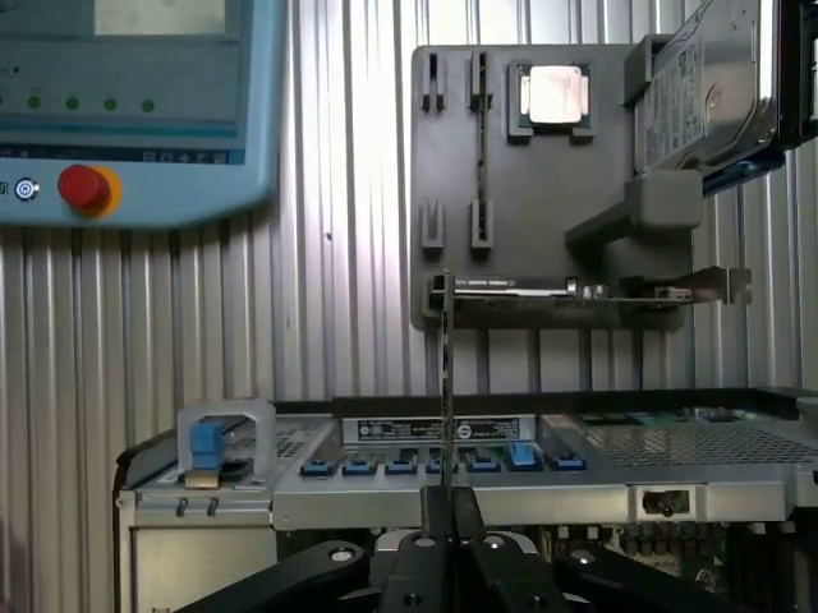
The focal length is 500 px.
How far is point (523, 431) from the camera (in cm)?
37.2
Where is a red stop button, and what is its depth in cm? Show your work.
Location: (83, 188)
Opposite edges: (68, 203), (99, 173)
Span in pixels = √((99 − 68)² + (203 − 173)²) = 43 px
Real span ≈ 2.9 cm
Distance = focal length × real span ÷ span in pixels = 500 × 2.9 ÷ 43 = 33.7 cm
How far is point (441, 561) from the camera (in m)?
0.099
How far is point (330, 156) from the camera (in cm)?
39.4
